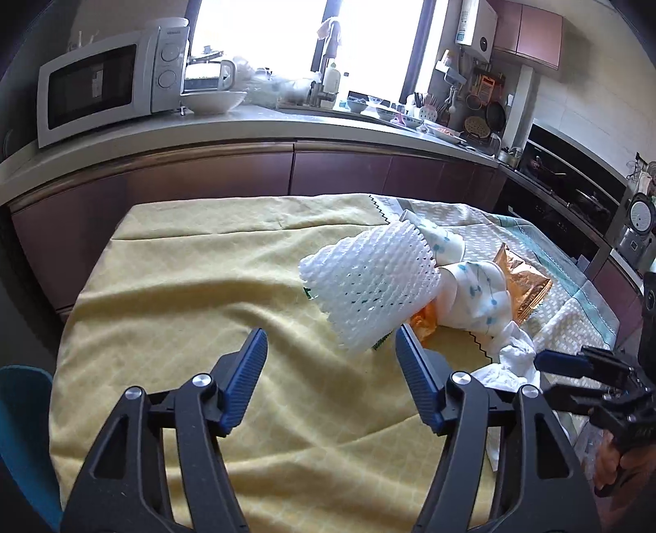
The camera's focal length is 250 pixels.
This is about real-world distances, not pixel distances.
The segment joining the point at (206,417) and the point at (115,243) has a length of 257 mm.
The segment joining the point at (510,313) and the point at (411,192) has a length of 777 mm.
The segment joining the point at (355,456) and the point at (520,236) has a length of 591 mm.
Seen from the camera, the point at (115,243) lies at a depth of 203 mm.
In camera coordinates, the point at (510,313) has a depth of 195 mm.
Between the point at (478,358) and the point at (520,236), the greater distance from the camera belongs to the point at (520,236).
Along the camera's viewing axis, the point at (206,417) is 59 mm out.
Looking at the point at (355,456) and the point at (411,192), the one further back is the point at (411,192).
